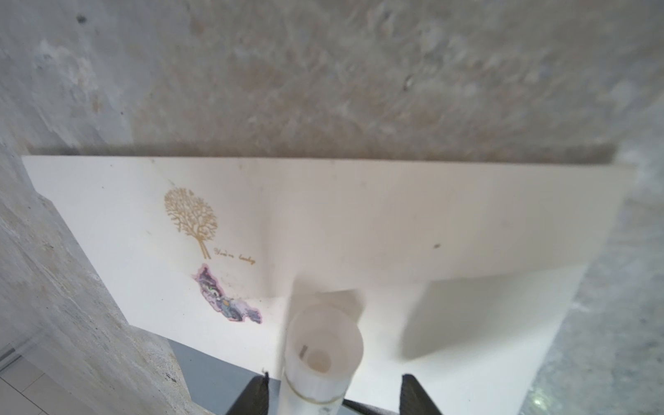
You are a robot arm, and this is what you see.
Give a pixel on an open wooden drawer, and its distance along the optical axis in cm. Not in frame.
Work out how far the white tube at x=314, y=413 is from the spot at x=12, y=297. About 43.7 cm.
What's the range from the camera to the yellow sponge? No yellow sponge in this image.
